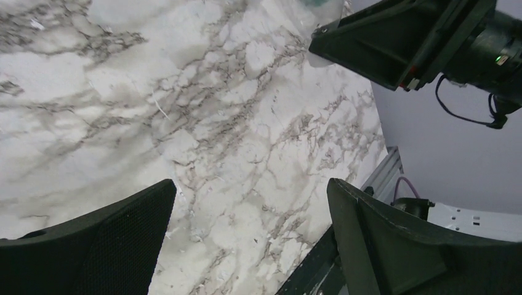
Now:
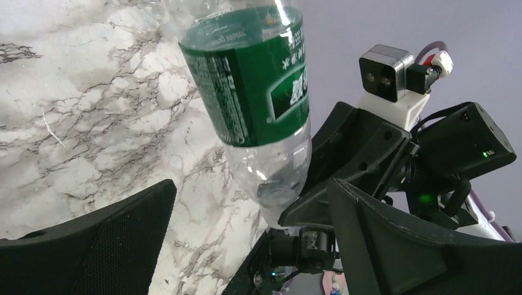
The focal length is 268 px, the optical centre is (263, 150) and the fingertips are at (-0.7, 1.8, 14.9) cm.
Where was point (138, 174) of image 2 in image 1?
[229, 143]
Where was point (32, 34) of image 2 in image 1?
[140, 21]
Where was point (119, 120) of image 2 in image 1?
[211, 93]
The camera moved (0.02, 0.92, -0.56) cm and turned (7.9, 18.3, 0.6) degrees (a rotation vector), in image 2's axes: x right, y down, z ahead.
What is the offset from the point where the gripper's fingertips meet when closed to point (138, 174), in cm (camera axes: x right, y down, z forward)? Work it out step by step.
Same point in image 1: (229, 143)
Lens distortion: small
With the camera's turn undone = (229, 143) rotated by (-7.9, -18.3, -0.6) degrees = (134, 182)
Parallax in y = 182 - 174 = 8 px, too small to triangulate
Depth by eye: about 32.5 cm
Right of the camera = (x - centre x) * depth / focal length = (138 - 263) * 32.5 / 268 = -15.2 cm
Down from the camera = (y - centre y) * depth / focal length = (174 - 150) * 32.5 / 268 = 2.9 cm
Offset = (right, down, depth) - fingertips = (-15.2, 2.9, 32.5) - (-0.7, 1.8, 14.9) = (-14.5, 1.1, 17.6) cm
Would closing now pinch that exact spot? no
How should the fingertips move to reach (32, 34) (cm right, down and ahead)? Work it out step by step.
Same point in image 1: (140, 21)
Lens distortion: small
With the camera's turn undone = (140, 21) rotated by (-7.9, -18.3, -0.6) degrees = (25, 42)
Parallax in y = 42 - 34 = 8 px, too small to triangulate
Depth by eye: about 24.7 cm
Right of the camera: about -21.6 cm
Down from the camera: about -10.9 cm
Offset = (right, down, depth) - fingertips = (-21.6, -10.9, 24.7) - (-0.7, 1.8, 14.9) = (-20.9, -12.7, 9.8) cm
Would closing now pinch that exact spot? no
